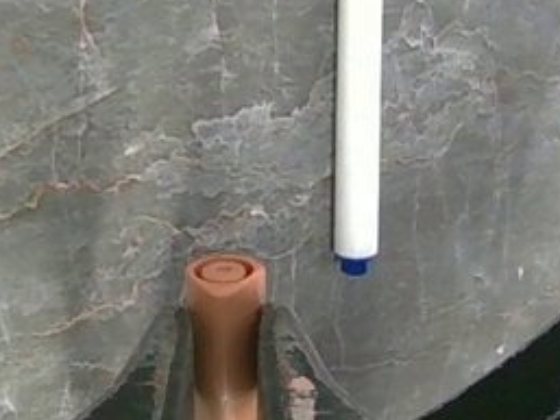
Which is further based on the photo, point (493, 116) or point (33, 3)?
point (493, 116)

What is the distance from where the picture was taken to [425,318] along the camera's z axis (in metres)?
0.25

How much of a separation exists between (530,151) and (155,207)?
12.5cm

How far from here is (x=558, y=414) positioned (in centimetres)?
16.5

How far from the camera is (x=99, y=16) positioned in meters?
0.16

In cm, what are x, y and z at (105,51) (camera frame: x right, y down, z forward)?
(-3.1, -2.8, 16.6)

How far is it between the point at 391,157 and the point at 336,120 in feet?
0.08

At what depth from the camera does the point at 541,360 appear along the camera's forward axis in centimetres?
17.4

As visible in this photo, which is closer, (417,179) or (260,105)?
(260,105)

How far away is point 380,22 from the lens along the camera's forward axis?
0.20m

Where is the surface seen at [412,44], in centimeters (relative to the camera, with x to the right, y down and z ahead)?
(3.0, -3.8, 21.9)

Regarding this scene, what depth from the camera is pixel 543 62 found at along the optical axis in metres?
0.26

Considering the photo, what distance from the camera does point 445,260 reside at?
0.822 feet

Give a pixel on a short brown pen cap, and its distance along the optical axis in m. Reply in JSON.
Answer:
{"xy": [225, 338], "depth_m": 0.138}

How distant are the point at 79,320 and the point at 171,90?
0.05 m

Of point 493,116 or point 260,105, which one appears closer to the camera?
point 260,105

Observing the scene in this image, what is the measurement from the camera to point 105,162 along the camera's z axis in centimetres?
17.2
